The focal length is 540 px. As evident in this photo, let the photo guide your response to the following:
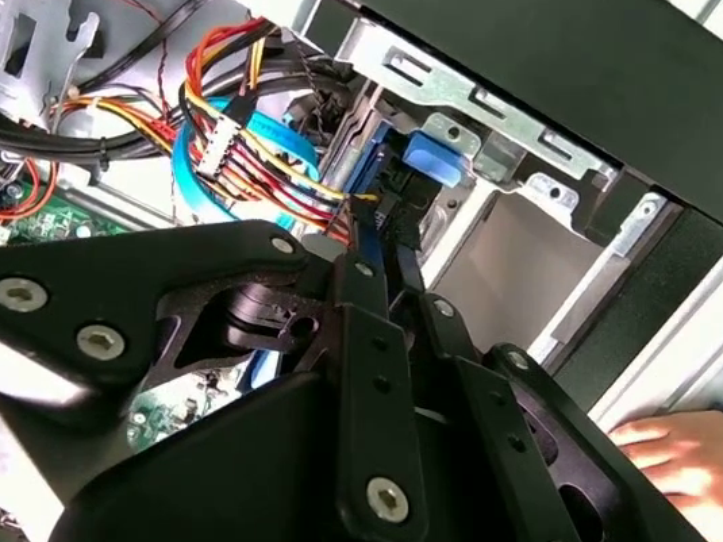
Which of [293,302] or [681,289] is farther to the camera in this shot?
[681,289]

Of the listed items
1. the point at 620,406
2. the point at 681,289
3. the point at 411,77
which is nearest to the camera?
the point at 411,77

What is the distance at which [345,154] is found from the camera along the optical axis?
0.170 metres

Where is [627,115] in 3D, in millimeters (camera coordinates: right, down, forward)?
(69, -40, 140)

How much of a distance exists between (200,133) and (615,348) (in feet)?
0.467

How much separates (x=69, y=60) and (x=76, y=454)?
0.223m

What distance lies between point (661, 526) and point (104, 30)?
316 millimetres

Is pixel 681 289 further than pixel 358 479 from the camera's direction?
Yes

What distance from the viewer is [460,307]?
293 millimetres

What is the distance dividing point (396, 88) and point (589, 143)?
5.4 cm

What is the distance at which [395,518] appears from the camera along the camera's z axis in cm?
6.3

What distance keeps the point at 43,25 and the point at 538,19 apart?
0.209m

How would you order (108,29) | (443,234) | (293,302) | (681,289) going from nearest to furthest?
(293,302) → (681,289) → (108,29) → (443,234)

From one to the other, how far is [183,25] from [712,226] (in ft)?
0.841

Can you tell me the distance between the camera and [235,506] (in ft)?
0.205

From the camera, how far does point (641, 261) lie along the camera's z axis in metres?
0.157

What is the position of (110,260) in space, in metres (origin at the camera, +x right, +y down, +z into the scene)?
(-0.039, -0.002, 0.081)

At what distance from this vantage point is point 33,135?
22.3 centimetres

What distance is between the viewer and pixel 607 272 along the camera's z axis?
0.532 feet

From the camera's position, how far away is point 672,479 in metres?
0.363

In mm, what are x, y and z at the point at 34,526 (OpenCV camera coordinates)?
(-42, 33, 67)

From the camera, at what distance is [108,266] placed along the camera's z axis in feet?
0.261
